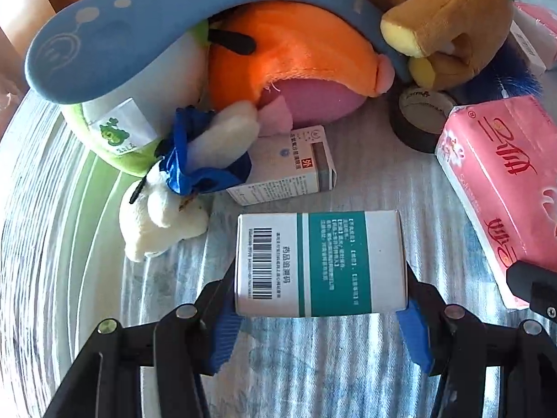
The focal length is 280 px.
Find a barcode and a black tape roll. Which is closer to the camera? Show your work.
Barcode: at (261, 271), depth ≈ 8.6 cm
Black tape roll: at (418, 111), depth ≈ 18.4 cm
Compare the depths: 8.6 < 18.4
Answer: barcode
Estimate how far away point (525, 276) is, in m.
0.10
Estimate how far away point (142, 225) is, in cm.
12.3
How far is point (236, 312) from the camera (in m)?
0.08
